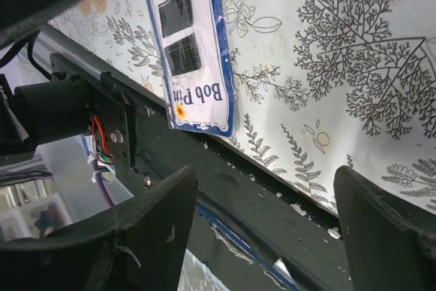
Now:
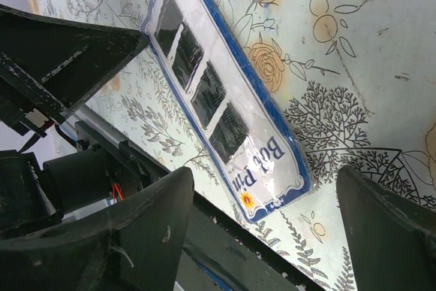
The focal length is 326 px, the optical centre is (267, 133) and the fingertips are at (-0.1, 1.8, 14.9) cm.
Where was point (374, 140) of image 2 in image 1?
[396, 31]
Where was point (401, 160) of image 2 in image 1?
[424, 49]
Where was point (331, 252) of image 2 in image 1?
[333, 162]
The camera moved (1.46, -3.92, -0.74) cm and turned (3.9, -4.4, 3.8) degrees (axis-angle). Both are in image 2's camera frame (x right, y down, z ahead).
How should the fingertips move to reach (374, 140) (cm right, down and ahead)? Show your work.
Match in image 1: (396, 31)
Lens distortion: small
Corrected for the turn = (396, 31) rotated by (-3.9, 4.4, -3.8) degrees = (416, 43)
Shift in y = 43 - 140 = -97 px
Pixels from centre = 43 - 133 = -90 px
Depth = (focal length × move down - pixels from centre × move ahead) / shift = (326 × (-3.92) - (-90) × (-0.74)) / (-97) = (-1277.92 - 66.6) / (-97) = -1344.52 / (-97) = 13.9 cm
Right of the camera = (x - centre x) × depth / focal length = (374 - 267) × 13.9 / 326 = 4.6 cm
Down from the camera = (y - centre y) × depth / focal length = (140 - 133) × 13.9 / 326 = 0.3 cm
From the fingertips = (right, down, depth) - fingertips = (4.6, 0.3, 13.9) - (-0.1, 1.8, 14.9) = (4.7, -1.5, -1.0) cm
Between the fingers? maybe
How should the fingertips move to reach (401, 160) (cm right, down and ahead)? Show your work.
Match in image 1: (424, 49)
Lens distortion: small
Corrected for the turn = (424, 49) rotated by (-3.9, 4.4, -3.8) degrees = (448, 58)
Shift in y = 58 - 160 = -102 px
Pixels from centre = 58 - 133 = -75 px
Depth = (focal length × move down - pixels from centre × move ahead) / shift = (326 × (-3.92) - (-75) × (-0.74)) / (-102) = (-1277.92 - 55.5) / (-102) = -1333.42 / (-102) = 13.1 cm
Right of the camera = (x - centre x) × depth / focal length = (401 - 267) × 13.1 / 326 = 5.4 cm
Down from the camera = (y - centre y) × depth / focal length = (160 - 133) × 13.1 / 326 = 1.1 cm
From the fingertips = (right, down, depth) - fingertips = (5.4, 1.1, 13.1) - (-0.1, 1.8, 14.9) = (5.5, -0.7, -1.8) cm
Between the fingers? no
